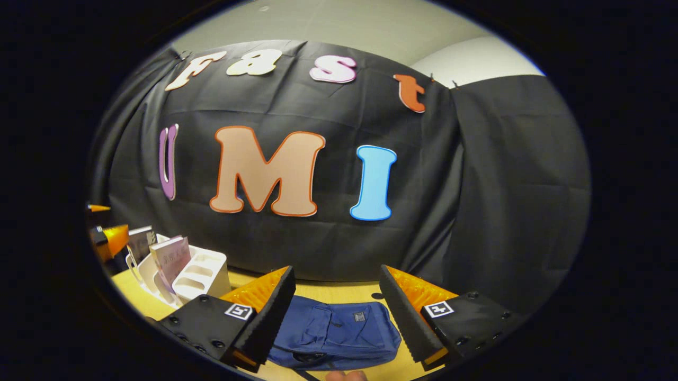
Question: Depth to point (345, 78), please. (Unit: m) Leave out the unit.
Answer: 0.542

Question: Point (469, 145) and point (300, 266): which one is nearer to the camera?
Answer: point (300, 266)

Question: Figure out whether point (472, 121) or point (219, 241) is nearer the camera.
Answer: point (219, 241)

Question: distance camera point (304, 309)
(Unit: m) Leave out the unit.
Answer: 0.375

Question: In this photo, does point (385, 227) lie less than 0.3 m from the point the shot was taken from? Write 1 for yes and 0 for no.
Answer: 0

Question: How far would I have to move to get from point (472, 121) to point (469, 145) in a straight line? (Unit: m) Leave out the unit.
Answer: 0.162

Question: Distance between point (304, 309) and point (300, 266) please
(Unit: m) Leave out the unit.
Answer: 0.191

